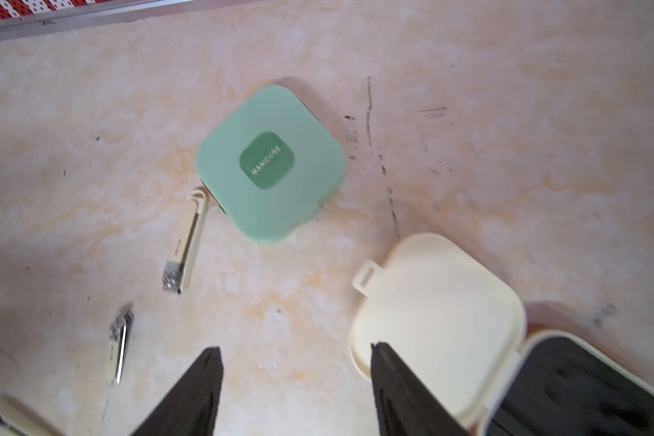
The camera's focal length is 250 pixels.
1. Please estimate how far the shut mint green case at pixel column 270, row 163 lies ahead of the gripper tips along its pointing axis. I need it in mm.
Still 157 mm.
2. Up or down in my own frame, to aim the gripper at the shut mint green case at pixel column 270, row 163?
To aim directly at the shut mint green case at pixel column 270, row 163, the end effector must shift, in its own frame, up.
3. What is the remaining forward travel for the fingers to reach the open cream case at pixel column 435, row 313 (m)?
The open cream case at pixel column 435, row 313 is 0.095 m ahead.
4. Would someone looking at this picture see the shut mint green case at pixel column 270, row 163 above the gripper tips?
Yes.
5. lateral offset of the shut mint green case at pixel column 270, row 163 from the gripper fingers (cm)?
It comes to 2.0 cm to the left.
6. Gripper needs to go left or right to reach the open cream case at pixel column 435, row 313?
Right, I think.
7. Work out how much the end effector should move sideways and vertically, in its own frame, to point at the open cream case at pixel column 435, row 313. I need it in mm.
In gripper coordinates, pointing the fingers straight at the open cream case at pixel column 435, row 313 calls for a shift of 117 mm to the right and 67 mm down.
